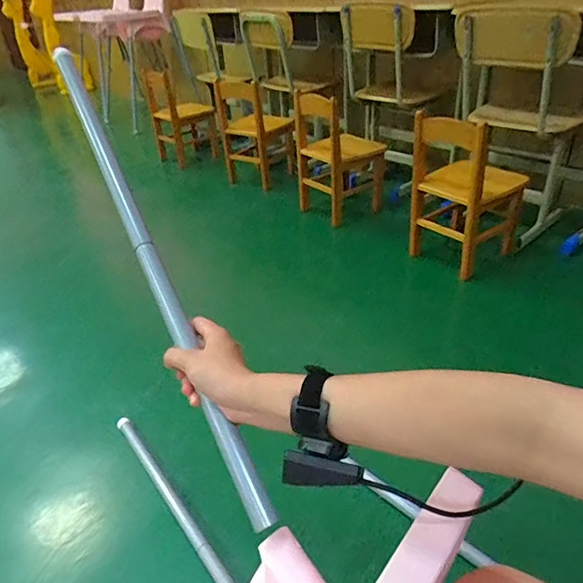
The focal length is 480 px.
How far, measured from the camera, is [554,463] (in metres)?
0.313

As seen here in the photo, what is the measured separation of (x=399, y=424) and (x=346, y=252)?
5.559 feet

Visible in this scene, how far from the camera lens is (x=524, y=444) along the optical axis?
1.067 feet

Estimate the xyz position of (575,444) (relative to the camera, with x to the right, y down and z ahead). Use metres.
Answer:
(0.181, 0.098, 0.306)

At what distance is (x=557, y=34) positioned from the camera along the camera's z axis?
145.7 cm

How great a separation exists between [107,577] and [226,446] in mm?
589

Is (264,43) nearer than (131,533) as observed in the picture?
No

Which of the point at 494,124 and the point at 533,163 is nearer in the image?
the point at 494,124

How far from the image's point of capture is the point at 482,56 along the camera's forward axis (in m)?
1.602

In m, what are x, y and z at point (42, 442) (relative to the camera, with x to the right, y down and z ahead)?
(-0.641, 0.389, 1.229)

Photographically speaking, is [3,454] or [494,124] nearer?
[3,454]

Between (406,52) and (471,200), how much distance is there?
901mm

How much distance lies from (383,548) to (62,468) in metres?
0.727

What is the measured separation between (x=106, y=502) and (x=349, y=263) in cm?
134.5

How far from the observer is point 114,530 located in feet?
3.009

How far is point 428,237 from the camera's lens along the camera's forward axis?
1.709m

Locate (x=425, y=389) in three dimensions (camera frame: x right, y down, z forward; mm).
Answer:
(102, 75, 363)

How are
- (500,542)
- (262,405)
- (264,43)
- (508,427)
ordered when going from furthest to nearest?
(264,43)
(500,542)
(262,405)
(508,427)

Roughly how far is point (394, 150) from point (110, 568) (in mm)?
2080

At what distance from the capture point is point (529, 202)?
176.1 cm

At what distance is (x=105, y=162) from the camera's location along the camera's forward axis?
2.091 feet

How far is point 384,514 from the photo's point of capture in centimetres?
91.2

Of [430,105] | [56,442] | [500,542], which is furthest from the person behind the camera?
[430,105]
